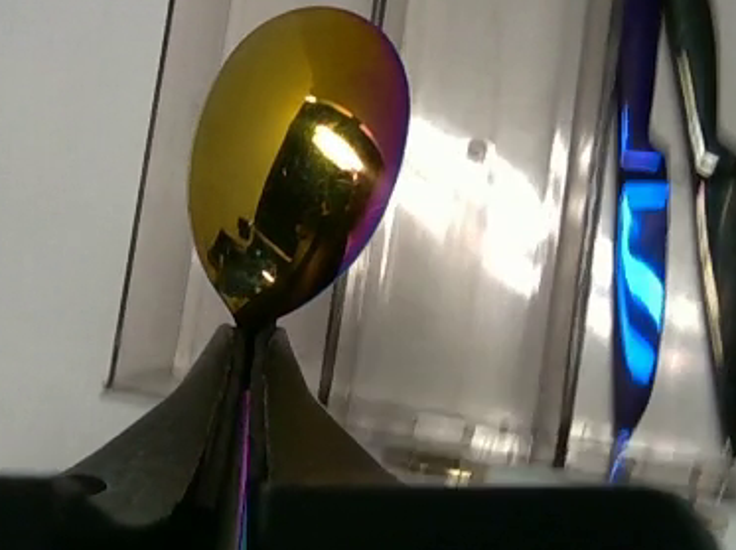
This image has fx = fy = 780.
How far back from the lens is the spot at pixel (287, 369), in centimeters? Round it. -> Somewhere near 12 centimeters.
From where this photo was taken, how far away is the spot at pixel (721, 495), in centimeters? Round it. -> Approximately 31 centimeters.
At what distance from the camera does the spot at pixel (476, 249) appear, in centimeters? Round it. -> 32 centimeters from the camera.
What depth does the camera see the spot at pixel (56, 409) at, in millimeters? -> It's about 337 millimeters away.
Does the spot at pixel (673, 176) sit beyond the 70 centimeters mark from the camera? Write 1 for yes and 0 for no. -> 0
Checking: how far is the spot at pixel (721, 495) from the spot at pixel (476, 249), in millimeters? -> Estimated: 131 millimeters.
